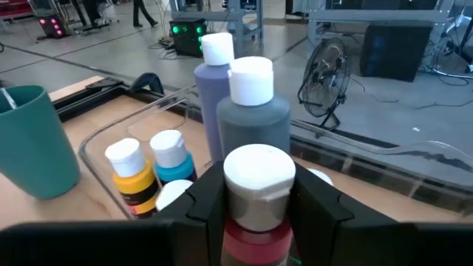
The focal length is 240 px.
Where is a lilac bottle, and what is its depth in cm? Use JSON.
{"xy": [211, 72], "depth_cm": 21.0}
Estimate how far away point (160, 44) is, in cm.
393.4
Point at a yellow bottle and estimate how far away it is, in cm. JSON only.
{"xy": [135, 180], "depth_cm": 19.8}
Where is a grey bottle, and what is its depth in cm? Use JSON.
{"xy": [253, 111], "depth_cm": 14.4}
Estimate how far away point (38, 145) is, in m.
0.26
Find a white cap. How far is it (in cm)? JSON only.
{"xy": [123, 152], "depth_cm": 19.1}
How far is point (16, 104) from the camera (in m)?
0.28
